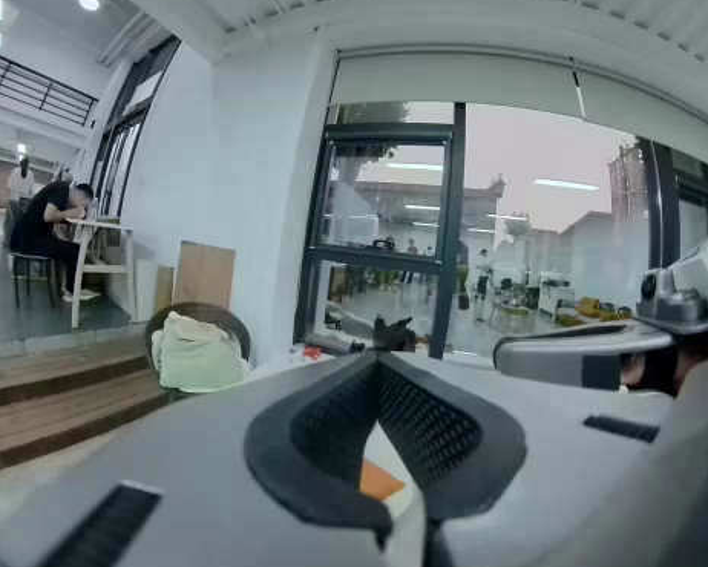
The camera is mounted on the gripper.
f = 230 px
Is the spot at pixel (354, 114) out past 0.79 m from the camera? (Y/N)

Y

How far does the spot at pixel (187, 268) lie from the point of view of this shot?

156.5 cm

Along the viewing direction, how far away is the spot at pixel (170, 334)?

100.1 cm

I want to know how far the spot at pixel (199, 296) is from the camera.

152.5 cm

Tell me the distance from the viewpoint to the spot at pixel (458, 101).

107.1 cm

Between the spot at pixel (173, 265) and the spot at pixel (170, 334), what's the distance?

93.2 cm

